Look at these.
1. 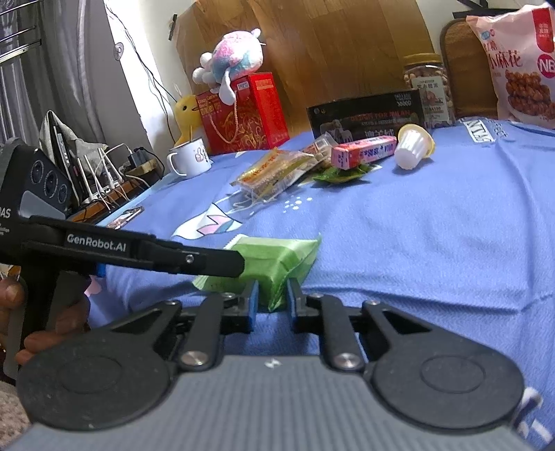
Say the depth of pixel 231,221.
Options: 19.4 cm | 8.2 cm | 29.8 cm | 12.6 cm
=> 29.8 cm
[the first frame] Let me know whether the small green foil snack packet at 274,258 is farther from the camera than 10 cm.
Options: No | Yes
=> Yes
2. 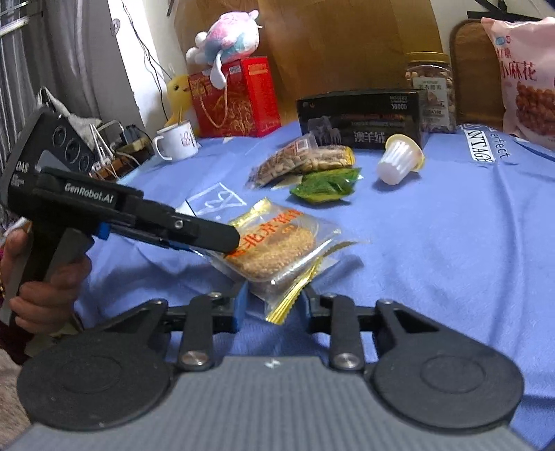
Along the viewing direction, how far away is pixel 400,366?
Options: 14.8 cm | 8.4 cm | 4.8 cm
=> 4.8 cm
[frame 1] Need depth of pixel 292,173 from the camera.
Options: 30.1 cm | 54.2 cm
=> 30.1 cm
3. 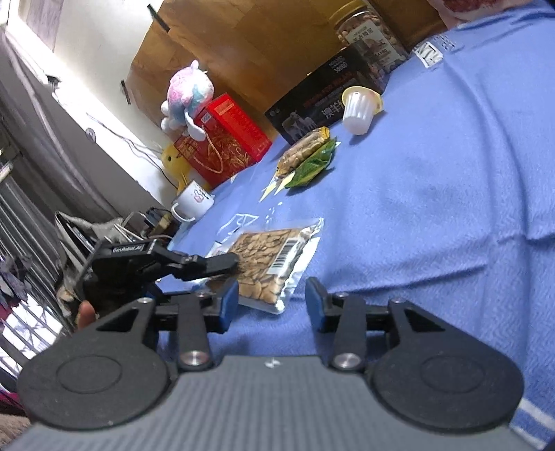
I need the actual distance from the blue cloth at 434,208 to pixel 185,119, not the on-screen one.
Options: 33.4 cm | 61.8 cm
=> 61.8 cm
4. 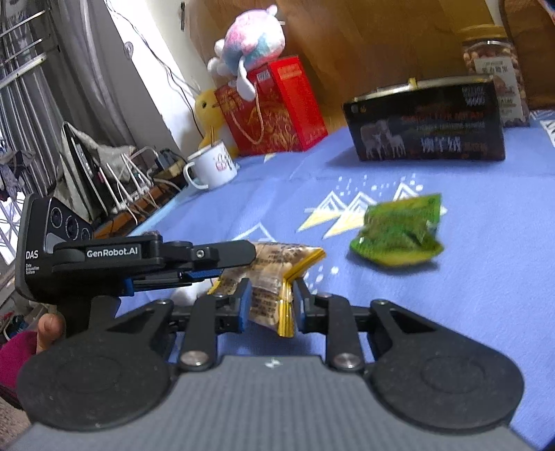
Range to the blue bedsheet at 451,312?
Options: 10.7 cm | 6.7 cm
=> 10.7 cm
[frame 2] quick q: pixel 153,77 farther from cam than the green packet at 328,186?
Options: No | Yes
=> Yes
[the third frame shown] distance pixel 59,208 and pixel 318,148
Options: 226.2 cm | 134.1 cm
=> 226.2 cm
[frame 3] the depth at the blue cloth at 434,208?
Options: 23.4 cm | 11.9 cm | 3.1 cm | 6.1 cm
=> 11.9 cm
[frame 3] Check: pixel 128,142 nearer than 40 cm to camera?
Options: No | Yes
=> No
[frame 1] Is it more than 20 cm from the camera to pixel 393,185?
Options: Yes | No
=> Yes
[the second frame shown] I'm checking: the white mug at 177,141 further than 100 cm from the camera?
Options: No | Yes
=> No
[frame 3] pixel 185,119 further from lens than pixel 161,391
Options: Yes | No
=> Yes
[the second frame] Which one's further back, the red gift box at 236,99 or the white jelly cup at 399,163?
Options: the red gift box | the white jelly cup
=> the red gift box
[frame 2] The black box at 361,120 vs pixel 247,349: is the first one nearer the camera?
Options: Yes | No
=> No
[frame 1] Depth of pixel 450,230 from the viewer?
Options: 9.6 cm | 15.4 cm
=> 15.4 cm
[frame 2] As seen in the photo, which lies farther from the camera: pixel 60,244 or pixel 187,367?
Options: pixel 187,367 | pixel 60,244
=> pixel 60,244
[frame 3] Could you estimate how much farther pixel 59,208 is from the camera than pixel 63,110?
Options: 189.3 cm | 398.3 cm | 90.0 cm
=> 90.0 cm
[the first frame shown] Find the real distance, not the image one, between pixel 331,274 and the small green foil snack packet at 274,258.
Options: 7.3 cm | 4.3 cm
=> 4.3 cm
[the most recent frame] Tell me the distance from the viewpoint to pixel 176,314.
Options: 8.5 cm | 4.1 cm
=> 8.5 cm
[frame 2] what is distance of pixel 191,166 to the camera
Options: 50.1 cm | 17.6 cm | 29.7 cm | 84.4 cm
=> 50.1 cm
